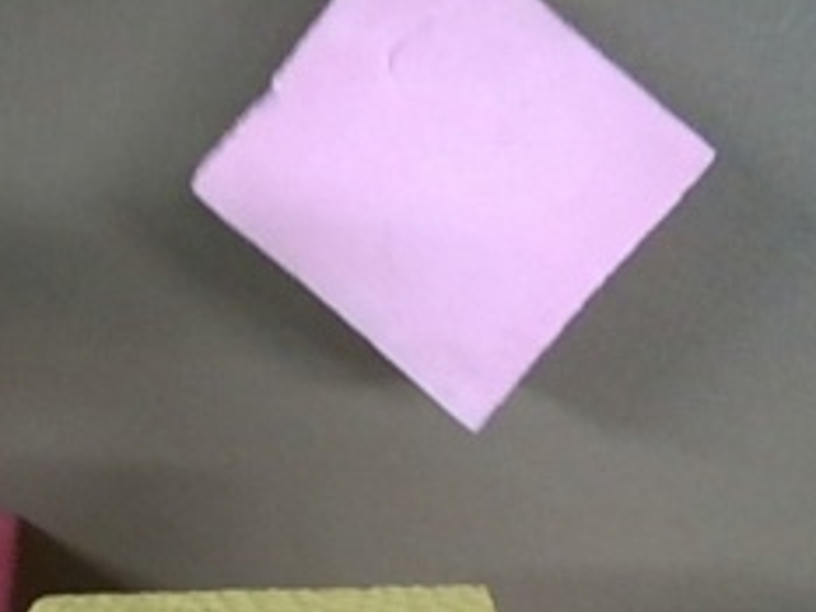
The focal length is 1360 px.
How far off is the pale pink block near 450,169 from whoever took this picture?
1: 7.1 centimeters
2: 21.7 centimeters
3: 12.4 centimeters
Answer: 2: 21.7 centimeters
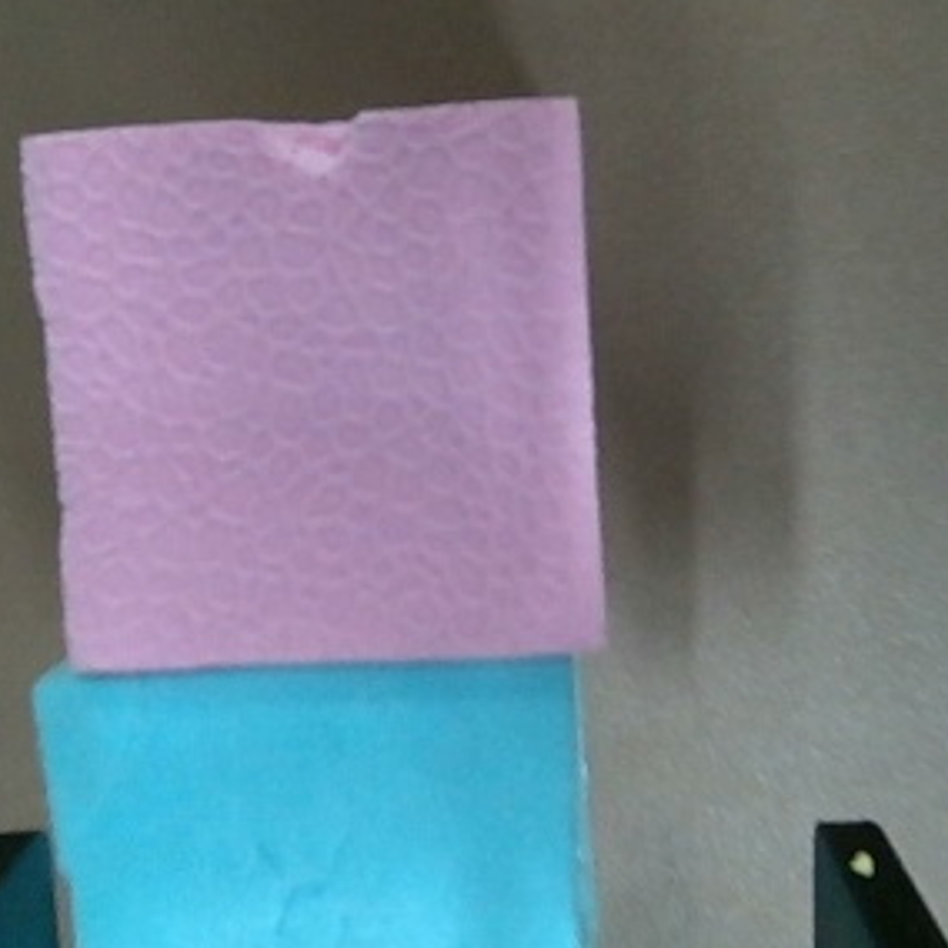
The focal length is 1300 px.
How far off is the pink block near 318,325 from whoever took this picture?
1: 9.6 centimeters
2: 13.9 centimeters
3: 6.6 centimeters
4: 4.5 centimeters
Answer: 2: 13.9 centimeters
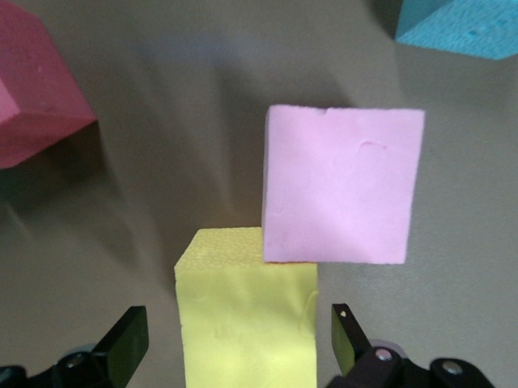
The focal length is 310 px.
How far off is the cyan block near 472,27 from whoever took this picture?
1: 13.7 centimeters
2: 9.5 centimeters
Answer: 1: 13.7 centimeters
